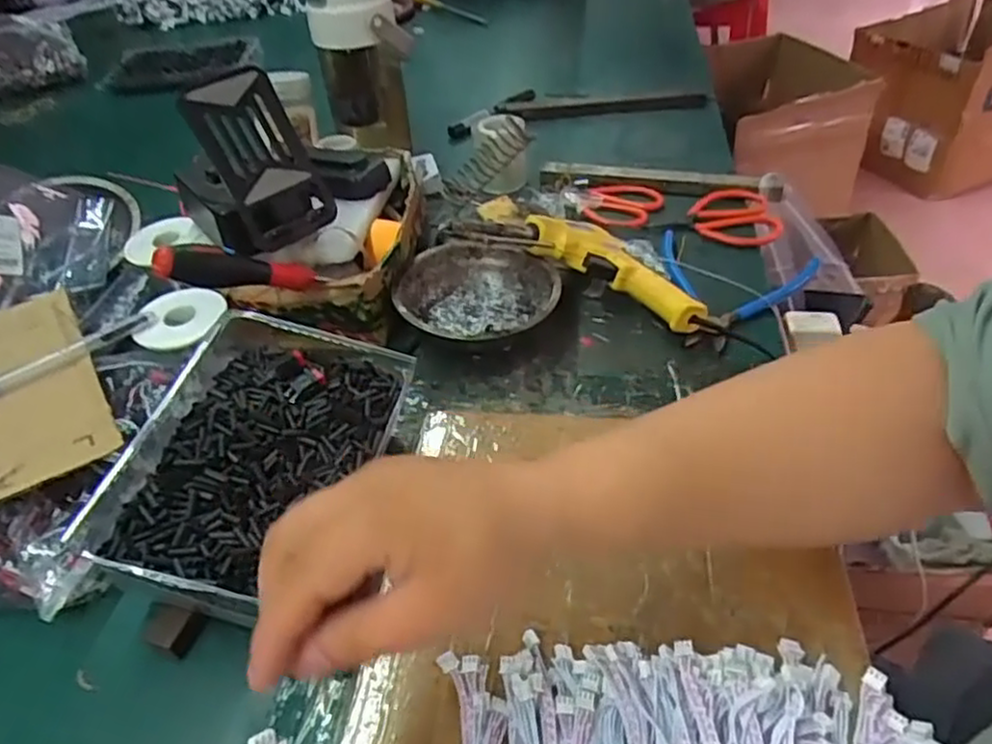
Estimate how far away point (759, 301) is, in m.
0.57
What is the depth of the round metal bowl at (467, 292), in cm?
57.5
